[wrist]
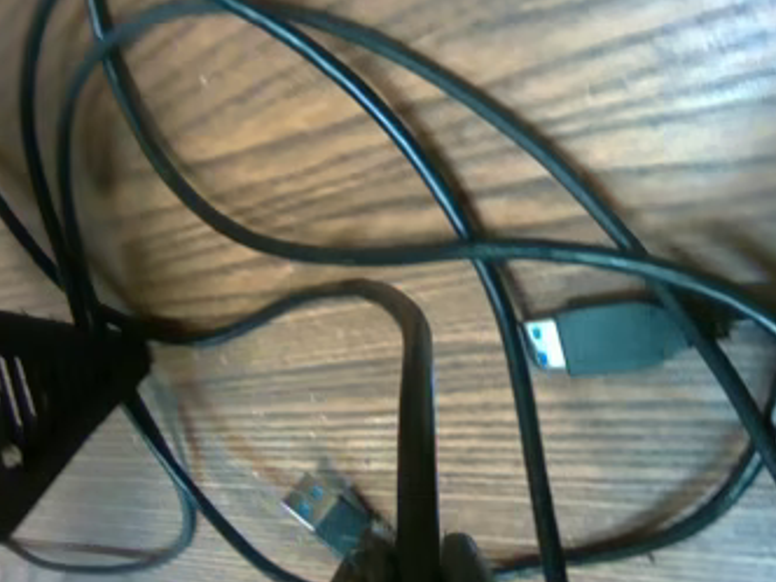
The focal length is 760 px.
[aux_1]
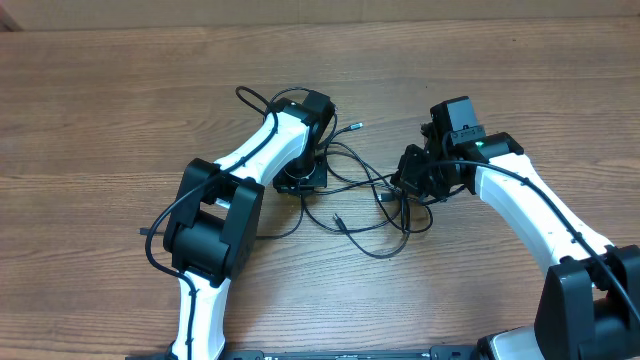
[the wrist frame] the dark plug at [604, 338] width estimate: 17 mm
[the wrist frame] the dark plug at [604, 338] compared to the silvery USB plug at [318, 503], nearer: The dark plug
